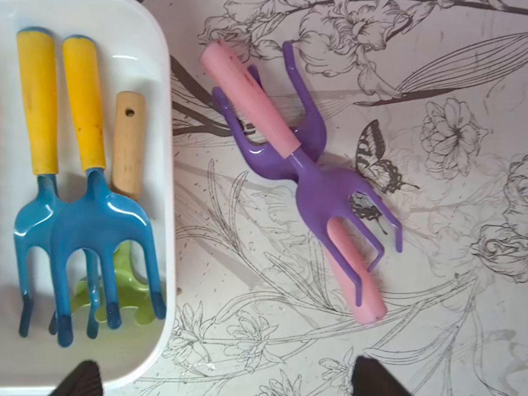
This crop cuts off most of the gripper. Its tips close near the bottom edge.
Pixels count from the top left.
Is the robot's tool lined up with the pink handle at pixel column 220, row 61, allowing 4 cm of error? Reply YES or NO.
NO.
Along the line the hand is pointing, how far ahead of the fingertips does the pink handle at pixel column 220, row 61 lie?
Roughly 20.2 cm ahead of the tips.
